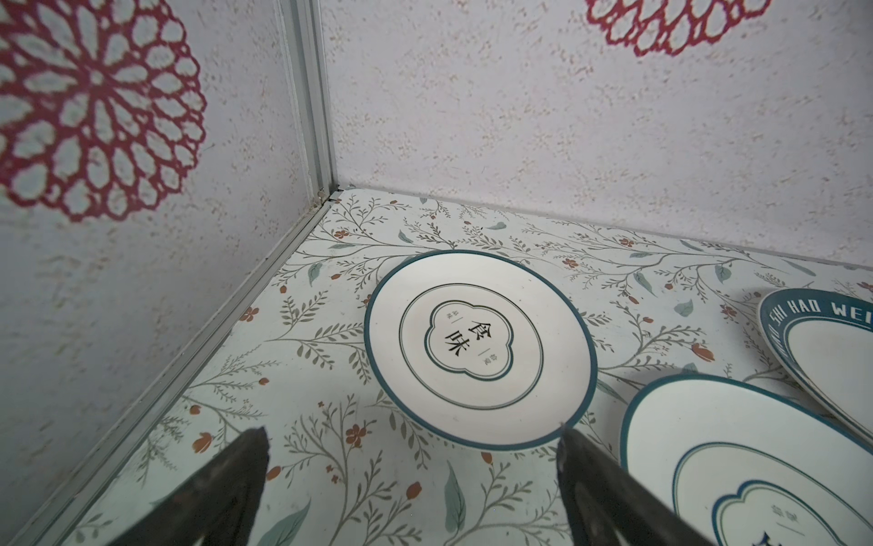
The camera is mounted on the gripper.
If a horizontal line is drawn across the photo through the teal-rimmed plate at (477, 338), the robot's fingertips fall below it.
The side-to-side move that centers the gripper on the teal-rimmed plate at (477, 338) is 50mm right.
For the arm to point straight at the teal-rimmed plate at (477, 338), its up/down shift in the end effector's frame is 69mm down.
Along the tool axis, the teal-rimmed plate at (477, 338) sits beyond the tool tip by 133mm.
